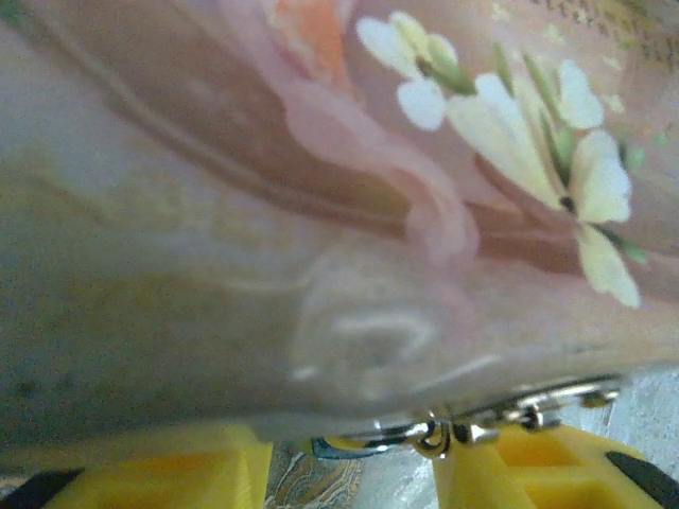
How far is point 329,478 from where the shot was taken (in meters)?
0.106

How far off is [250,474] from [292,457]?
0.030 m

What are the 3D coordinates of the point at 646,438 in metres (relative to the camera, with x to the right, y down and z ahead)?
(0.122, 0.074, 0.167)

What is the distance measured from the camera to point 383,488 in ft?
0.366

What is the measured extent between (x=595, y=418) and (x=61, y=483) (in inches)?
6.74

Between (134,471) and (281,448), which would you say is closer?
(134,471)

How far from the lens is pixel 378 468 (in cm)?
11.2

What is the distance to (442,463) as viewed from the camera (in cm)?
8.1

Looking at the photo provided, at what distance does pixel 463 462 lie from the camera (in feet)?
0.222

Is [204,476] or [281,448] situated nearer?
[204,476]

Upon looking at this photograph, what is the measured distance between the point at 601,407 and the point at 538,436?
114mm

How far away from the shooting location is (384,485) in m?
0.112

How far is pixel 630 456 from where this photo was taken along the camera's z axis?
6.2cm

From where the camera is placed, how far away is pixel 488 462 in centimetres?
6.1

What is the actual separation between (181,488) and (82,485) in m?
0.014

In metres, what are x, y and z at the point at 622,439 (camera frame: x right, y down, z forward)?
(0.108, 0.072, 0.160)

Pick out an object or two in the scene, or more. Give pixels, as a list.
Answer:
- tiny brassy padlock (433, 439)
